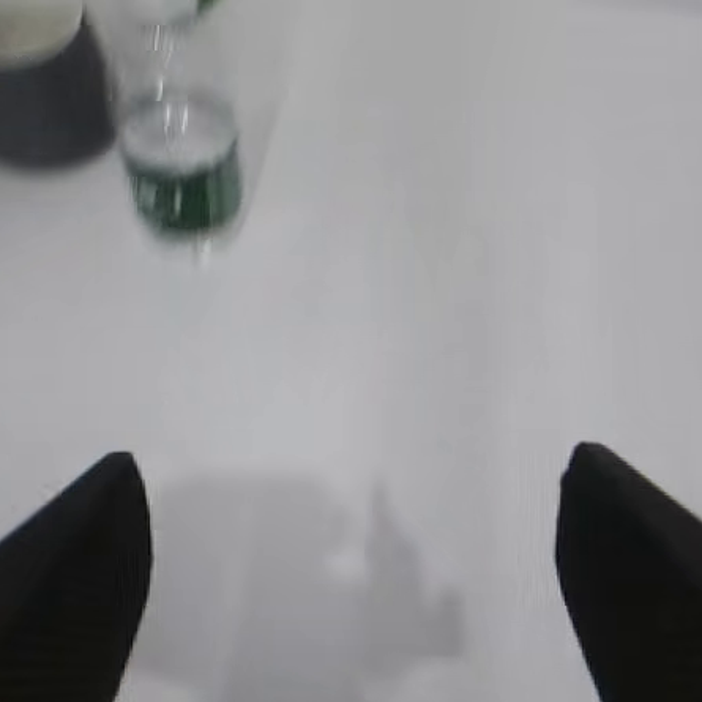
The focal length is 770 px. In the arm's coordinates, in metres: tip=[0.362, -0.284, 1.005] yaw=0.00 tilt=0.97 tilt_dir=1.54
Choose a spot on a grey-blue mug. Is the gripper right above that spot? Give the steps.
Grey-blue mug: pixel (7, 81)
Going straight down, the gripper lands at: (328, 699)
Offset right in the picture ≈ -0.155 m
Offset up in the picture ≈ 0.267 m
Picture right, in the arm's axes = (cos(yaw), sin(yaw)) = (cos(0.00), sin(0.00)) = (1.000, 0.000)
Picture up, in the arm's axes = (-sin(yaw), cos(yaw)) = (0.000, 1.000)
Move = offset right * picture right + offset up * picture up = -0.155 * (1.000, 0.000) + 0.267 * (0.000, 1.000) = (-0.155, 0.267) m
Target = tip + move = (0.362, -0.284) + (-0.155, 0.267) = (0.207, -0.017) m
Length of the move = sqrt((-0.155)^2 + 0.267^2) = 0.309 m
Lined up (within 0.02 m)? 0.309 >= 0.02, so no
